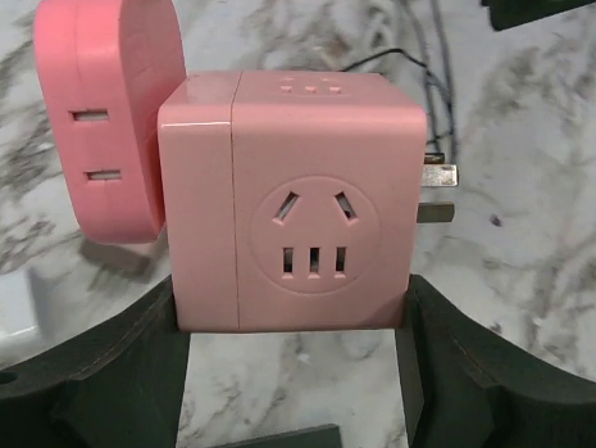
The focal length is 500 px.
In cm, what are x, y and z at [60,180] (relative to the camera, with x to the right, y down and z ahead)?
(-15.7, -2.9, 34.0)

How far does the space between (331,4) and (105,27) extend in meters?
0.35

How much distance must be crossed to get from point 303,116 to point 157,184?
1.44 inches

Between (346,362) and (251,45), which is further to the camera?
(251,45)

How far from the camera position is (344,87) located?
0.425 feet

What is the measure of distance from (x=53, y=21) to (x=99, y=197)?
35 millimetres

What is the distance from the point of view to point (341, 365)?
1.050 ft

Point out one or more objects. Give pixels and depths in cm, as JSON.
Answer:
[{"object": "pink flat plug", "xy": [105, 102], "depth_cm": 9.9}, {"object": "worktop", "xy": [574, 231], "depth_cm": 36.8}, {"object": "pink cube socket", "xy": [305, 231], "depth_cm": 11.6}]

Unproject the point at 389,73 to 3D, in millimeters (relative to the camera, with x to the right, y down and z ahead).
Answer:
(72, -119, 394)

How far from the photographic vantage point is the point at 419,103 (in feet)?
1.27

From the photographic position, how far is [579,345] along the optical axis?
1.117 feet

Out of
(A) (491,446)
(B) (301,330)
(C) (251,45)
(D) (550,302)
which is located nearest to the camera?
(A) (491,446)

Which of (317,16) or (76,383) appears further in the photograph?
(317,16)

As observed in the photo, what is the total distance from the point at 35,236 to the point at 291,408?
195 millimetres

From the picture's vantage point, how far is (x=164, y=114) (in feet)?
0.35

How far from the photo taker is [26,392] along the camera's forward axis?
0.223 feet

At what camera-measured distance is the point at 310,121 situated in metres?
0.11

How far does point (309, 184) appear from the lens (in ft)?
0.36
